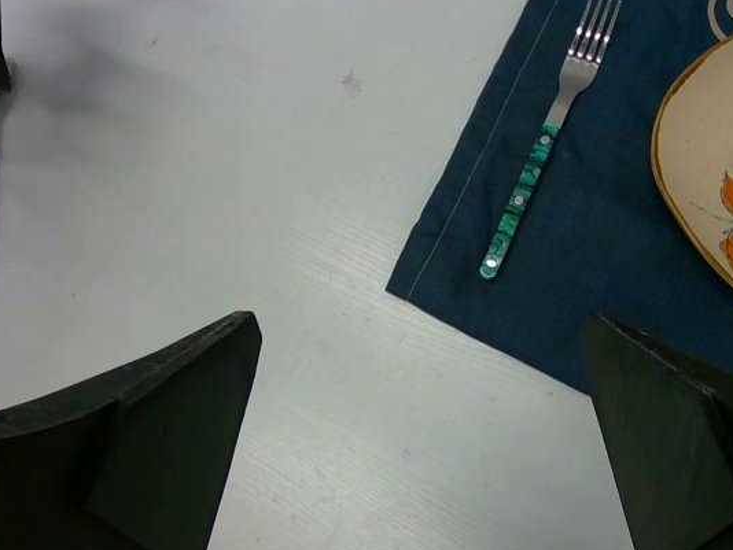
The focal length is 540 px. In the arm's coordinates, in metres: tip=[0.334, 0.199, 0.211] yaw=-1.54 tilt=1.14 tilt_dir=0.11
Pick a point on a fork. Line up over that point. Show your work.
Fork: pixel (545, 155)
Going straight down, the gripper lands at: (481, 367)
Error right in the picture ≈ 0.050 m
Error up in the picture ≈ 0.138 m
Picture right, in the arm's axes = (cos(yaw), sin(yaw)) = (cos(-1.54), sin(-1.54)) = (0.031, -1.000)
Picture up, in the arm's axes = (-sin(yaw), cos(yaw)) = (1.000, 0.031)
Move = error right × picture right + error up × picture up = 0.050 × (0.031, -1.000) + 0.138 × (1.000, 0.031) = (0.140, -0.046) m
Target = tip + move = (0.334, 0.199) + (0.140, -0.046) = (0.474, 0.153) m
Distance to move = √(0.140² + (-0.046)²) = 0.147 m
Lined up already (within 0.02 m)? 0.147 ≥ 0.02, so no
